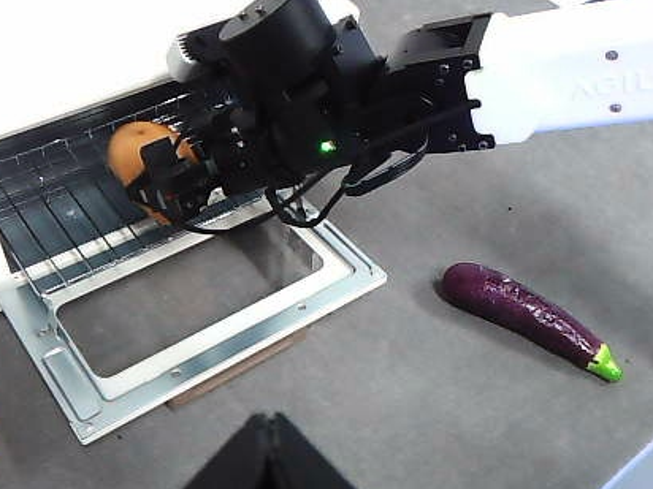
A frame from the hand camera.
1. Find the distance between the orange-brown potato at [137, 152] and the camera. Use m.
0.580 m
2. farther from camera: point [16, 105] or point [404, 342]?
Point [404, 342]
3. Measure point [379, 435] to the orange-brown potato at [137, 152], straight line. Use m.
0.303 m
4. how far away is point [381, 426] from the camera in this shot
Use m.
0.588 m
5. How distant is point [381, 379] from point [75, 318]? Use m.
0.274 m
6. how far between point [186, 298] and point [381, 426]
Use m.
0.210 m
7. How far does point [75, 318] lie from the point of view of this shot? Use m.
0.620 m
